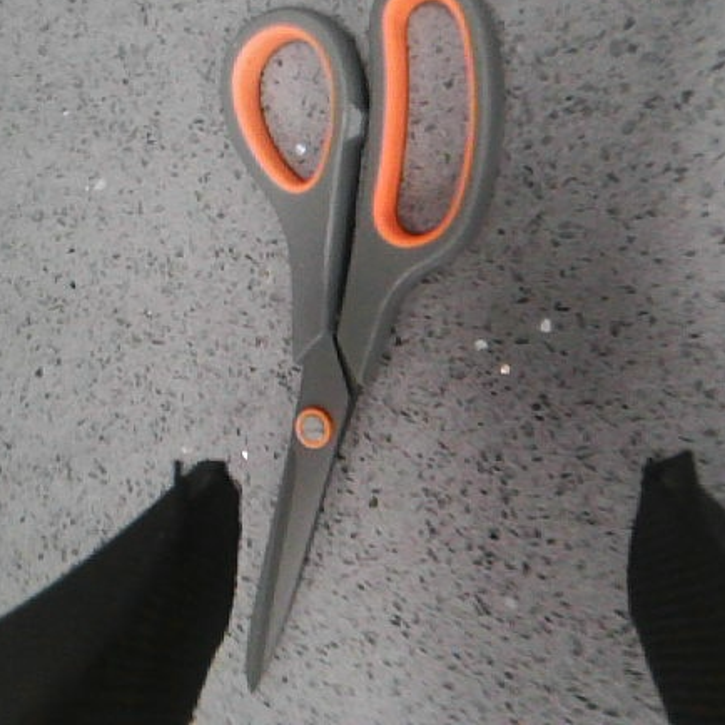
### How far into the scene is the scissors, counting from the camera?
0.212 metres

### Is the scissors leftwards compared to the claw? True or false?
true

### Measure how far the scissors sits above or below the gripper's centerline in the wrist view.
up: 0.005 metres

